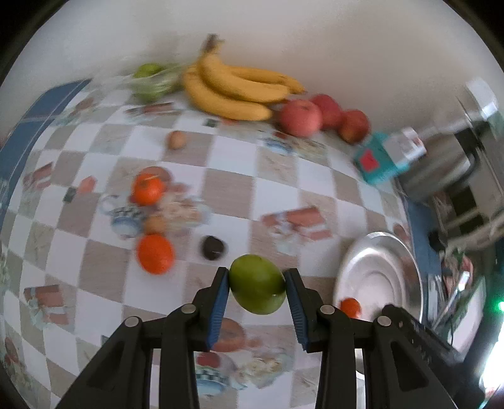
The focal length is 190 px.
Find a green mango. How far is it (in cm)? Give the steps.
Location: (257, 284)
Edges: (232, 292), (283, 275)
Span in the image = √((283 − 232)² + (292 − 275)²) = 54 px
Actual span ≈ 3.4 cm
Distance = focal length × actual span ÷ span in the image = 190 × 3.4 ÷ 54 = 12.0 cm
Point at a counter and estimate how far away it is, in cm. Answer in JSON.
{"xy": [227, 189], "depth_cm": 24.2}
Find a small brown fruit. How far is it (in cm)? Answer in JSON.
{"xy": [175, 139], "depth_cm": 22.5}
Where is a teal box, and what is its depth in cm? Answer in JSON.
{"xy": [378, 160], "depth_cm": 29.5}
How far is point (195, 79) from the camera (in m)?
0.247
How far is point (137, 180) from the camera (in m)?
0.184
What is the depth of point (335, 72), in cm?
30.3
